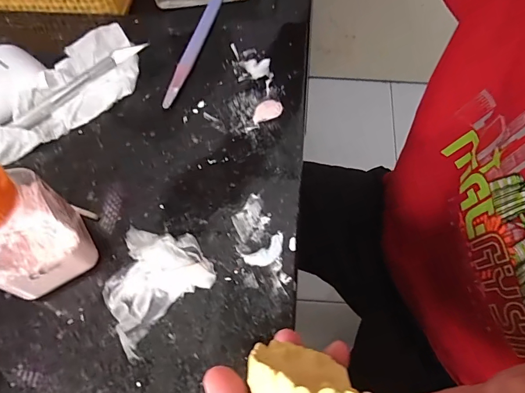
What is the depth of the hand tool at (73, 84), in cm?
24.6
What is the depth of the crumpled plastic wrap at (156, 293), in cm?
19.6
